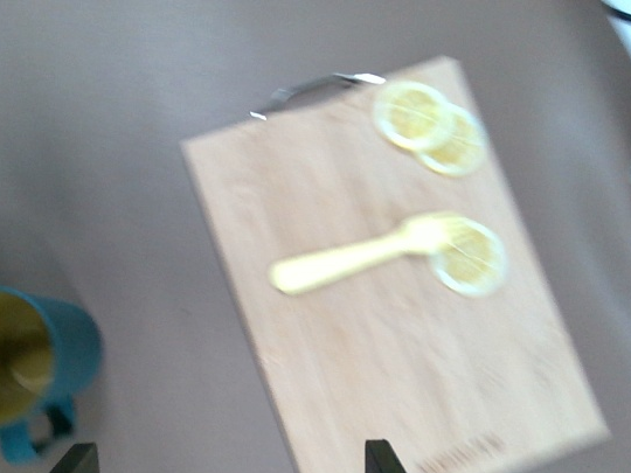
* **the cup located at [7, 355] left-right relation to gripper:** left
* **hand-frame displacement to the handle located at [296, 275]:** right 1 inch / up 2 inches / forward 7 inches
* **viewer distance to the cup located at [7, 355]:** 13 inches
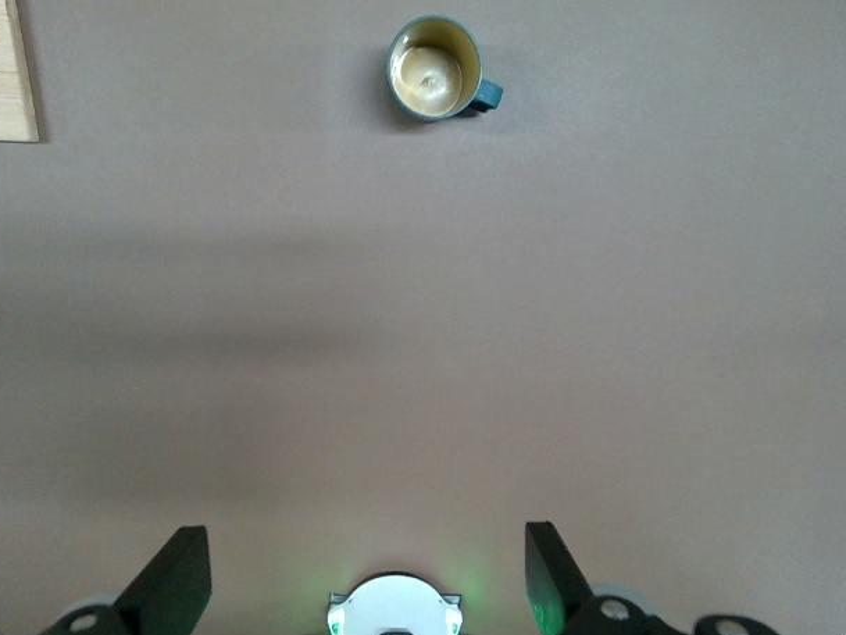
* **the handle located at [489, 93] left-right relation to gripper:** right
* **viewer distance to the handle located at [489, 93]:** 19 inches
